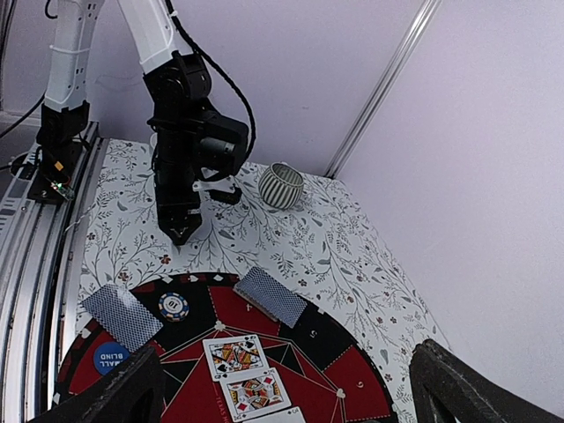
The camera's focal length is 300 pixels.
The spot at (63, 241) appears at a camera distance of 380 millimetres.
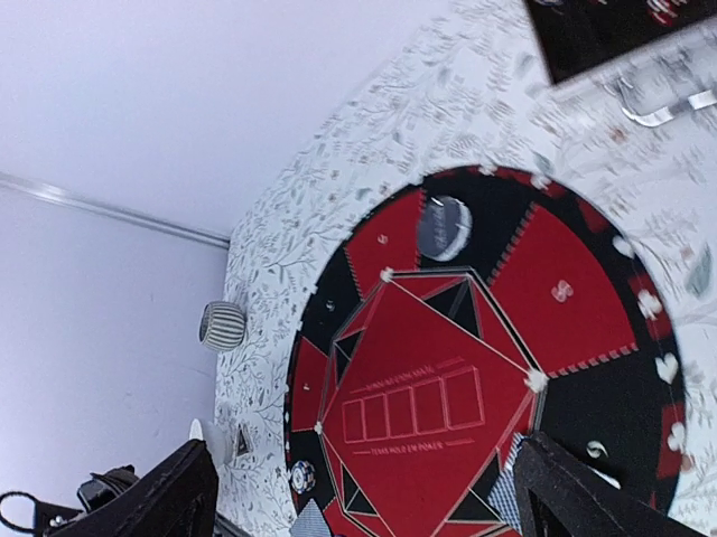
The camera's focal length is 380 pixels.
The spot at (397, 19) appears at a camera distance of 457 millimetres.
